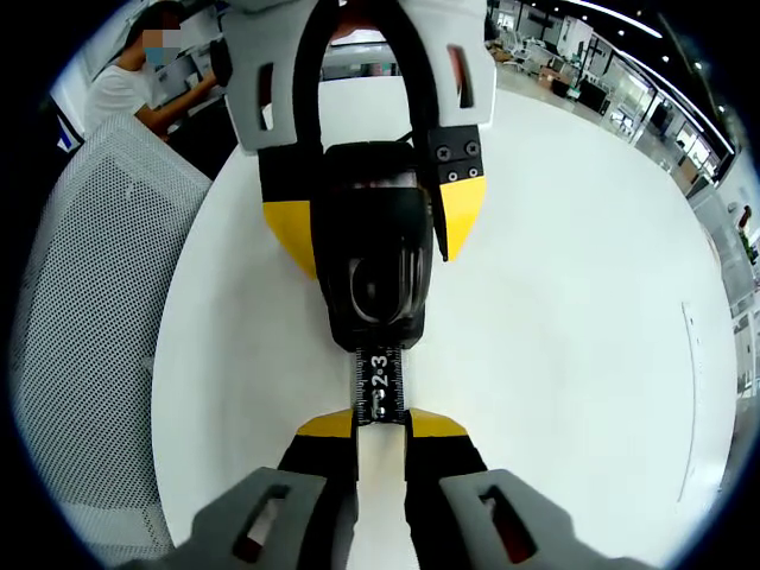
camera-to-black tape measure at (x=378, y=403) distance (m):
0.112
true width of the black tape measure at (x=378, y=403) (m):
0.022
